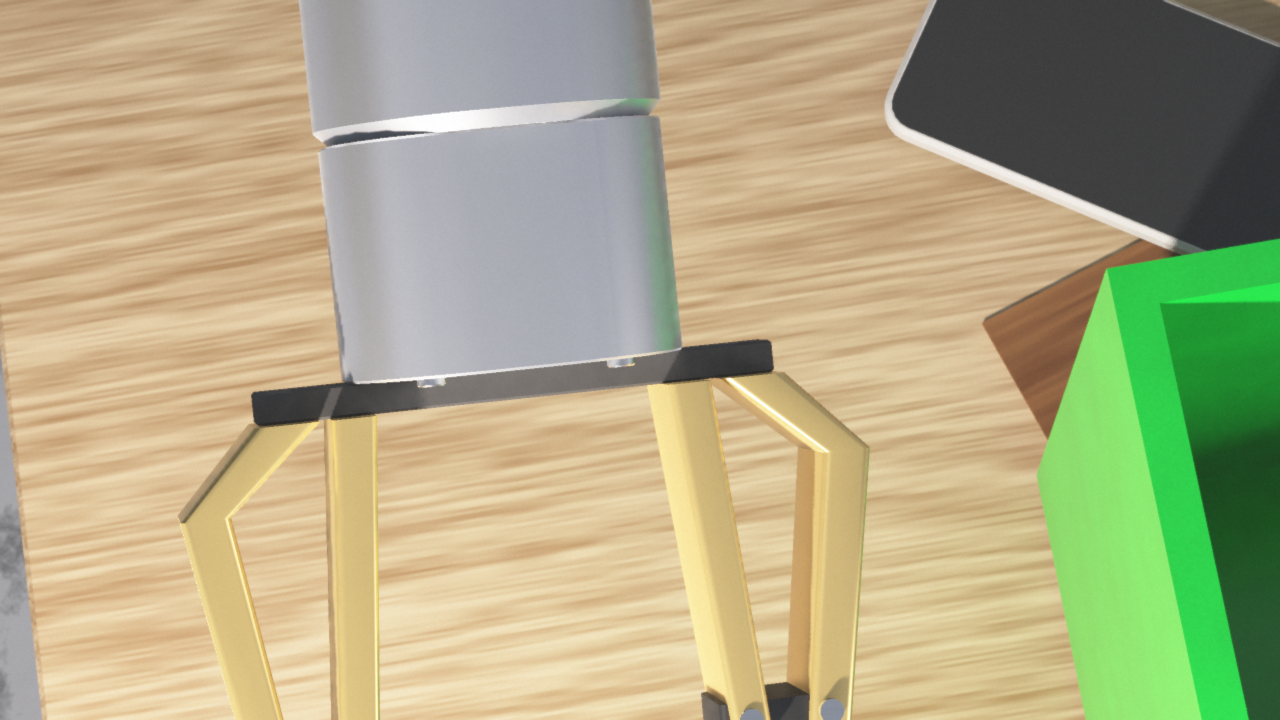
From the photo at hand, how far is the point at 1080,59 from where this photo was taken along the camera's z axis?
3.190 feet

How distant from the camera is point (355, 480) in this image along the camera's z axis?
576 mm

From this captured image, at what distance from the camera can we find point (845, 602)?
1.944ft

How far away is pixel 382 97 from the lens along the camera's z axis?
56.5 cm

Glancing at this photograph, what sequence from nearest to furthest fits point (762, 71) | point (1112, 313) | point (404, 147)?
1. point (404, 147)
2. point (1112, 313)
3. point (762, 71)

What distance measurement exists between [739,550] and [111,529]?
411mm

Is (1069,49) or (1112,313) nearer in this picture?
(1112,313)

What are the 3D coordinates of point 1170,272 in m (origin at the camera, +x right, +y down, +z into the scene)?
(0.120, -0.020, 0.736)

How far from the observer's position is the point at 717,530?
1.927ft

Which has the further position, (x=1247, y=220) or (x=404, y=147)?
(x=1247, y=220)

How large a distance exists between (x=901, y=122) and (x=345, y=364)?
41.5 centimetres

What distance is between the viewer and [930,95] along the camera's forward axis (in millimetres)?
972

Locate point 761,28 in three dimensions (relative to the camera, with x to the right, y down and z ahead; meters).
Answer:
(0.037, -0.101, 0.990)

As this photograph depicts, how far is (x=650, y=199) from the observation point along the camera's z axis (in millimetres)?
578

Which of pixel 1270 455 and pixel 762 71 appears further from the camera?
pixel 762 71

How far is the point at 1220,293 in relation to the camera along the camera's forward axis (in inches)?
28.94

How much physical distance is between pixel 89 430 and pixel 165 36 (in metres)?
0.126

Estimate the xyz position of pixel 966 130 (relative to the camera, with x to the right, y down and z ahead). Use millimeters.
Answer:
(98, -69, 968)

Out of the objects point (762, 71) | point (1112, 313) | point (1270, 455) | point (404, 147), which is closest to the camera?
point (404, 147)

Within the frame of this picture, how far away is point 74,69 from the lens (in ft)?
3.271

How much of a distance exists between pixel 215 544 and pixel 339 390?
0.117ft

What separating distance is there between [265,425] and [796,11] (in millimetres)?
441
